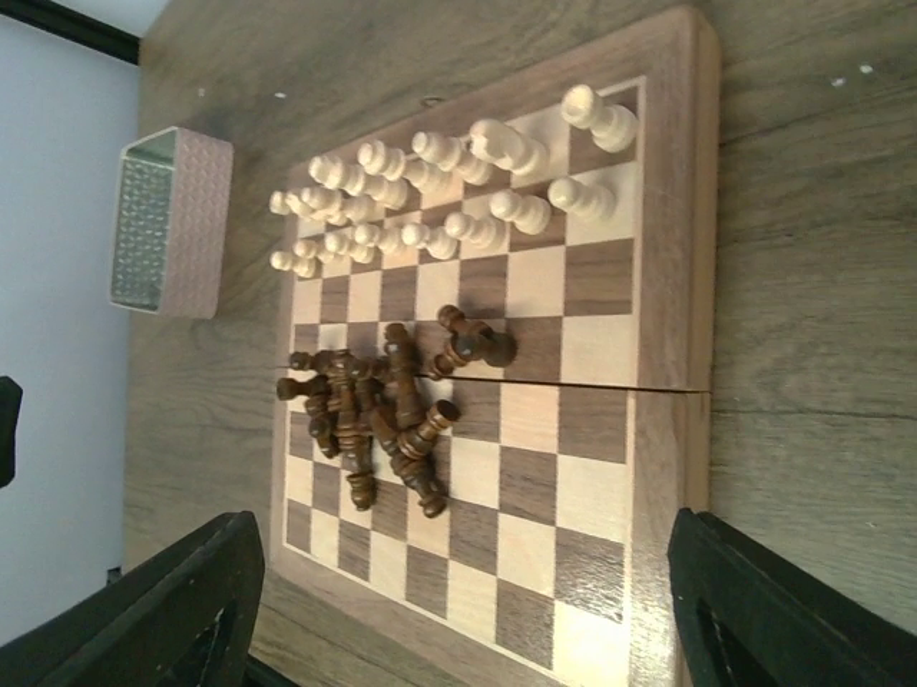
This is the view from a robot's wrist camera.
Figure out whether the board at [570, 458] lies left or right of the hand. right
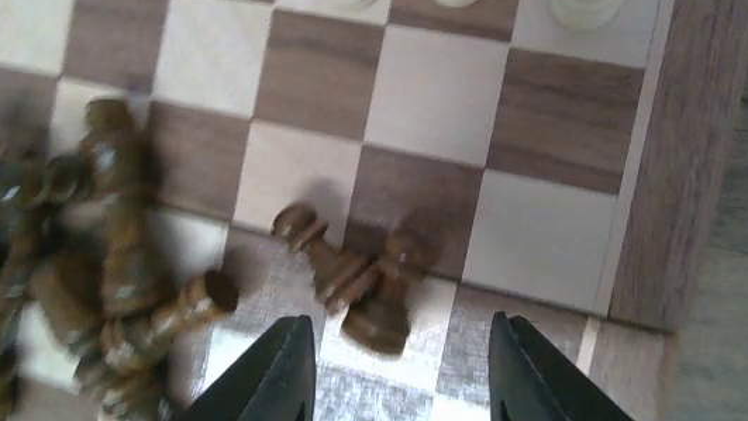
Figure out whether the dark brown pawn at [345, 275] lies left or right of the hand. left
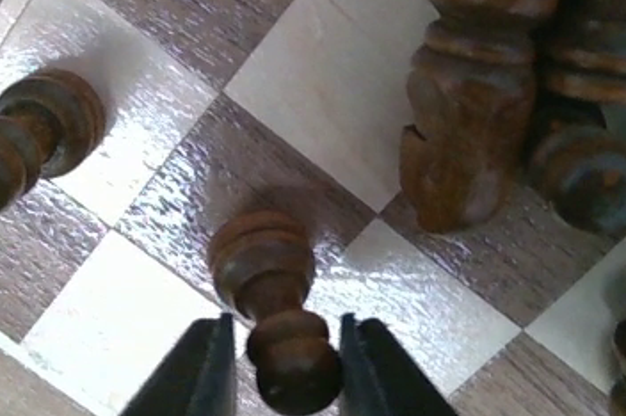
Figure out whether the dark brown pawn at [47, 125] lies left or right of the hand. left
